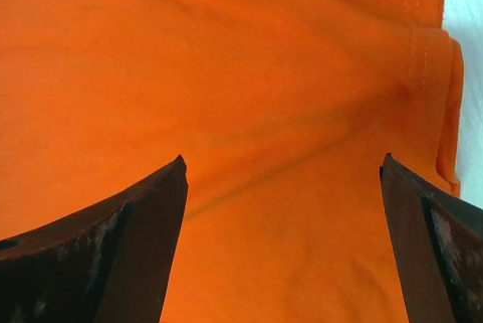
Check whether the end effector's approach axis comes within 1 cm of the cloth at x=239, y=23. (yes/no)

No

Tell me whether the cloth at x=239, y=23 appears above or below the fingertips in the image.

Above

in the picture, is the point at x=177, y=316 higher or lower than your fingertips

Lower

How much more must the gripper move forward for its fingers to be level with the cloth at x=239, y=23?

0.105 m

